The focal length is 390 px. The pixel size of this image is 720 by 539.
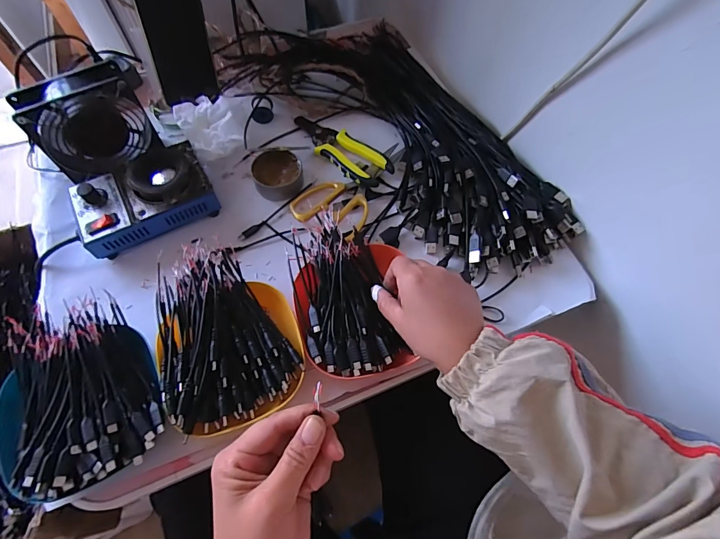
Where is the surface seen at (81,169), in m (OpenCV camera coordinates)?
(-0.343, -0.123, 0.477)

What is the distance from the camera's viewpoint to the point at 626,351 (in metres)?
0.46

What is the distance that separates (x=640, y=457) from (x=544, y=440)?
0.07 meters

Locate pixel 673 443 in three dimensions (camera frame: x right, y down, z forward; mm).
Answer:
(238, 132, 294)

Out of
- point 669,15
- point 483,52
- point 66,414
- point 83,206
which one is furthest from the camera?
point 483,52

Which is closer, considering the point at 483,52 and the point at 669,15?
the point at 669,15

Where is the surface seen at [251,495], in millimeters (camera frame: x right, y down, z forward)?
(-69, 144, 247)

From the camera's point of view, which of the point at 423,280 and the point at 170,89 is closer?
the point at 423,280

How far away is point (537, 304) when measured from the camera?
0.44 meters

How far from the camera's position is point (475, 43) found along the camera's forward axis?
1.737ft

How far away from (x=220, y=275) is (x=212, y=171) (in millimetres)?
184

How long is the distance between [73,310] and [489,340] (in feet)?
1.30

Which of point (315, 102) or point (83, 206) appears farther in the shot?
point (315, 102)

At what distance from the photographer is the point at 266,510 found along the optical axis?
0.779 feet

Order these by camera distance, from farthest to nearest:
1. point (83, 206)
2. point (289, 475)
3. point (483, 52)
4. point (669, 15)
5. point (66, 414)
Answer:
point (483, 52), point (83, 206), point (66, 414), point (669, 15), point (289, 475)

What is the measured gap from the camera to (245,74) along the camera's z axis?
542mm

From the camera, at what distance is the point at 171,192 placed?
45.3 cm

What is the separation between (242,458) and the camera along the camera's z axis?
0.858 feet

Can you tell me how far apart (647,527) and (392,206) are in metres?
0.38

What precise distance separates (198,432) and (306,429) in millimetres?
139

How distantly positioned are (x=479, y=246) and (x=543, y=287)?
3.63 inches

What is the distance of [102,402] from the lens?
0.35m

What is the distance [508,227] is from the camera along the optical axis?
452 mm
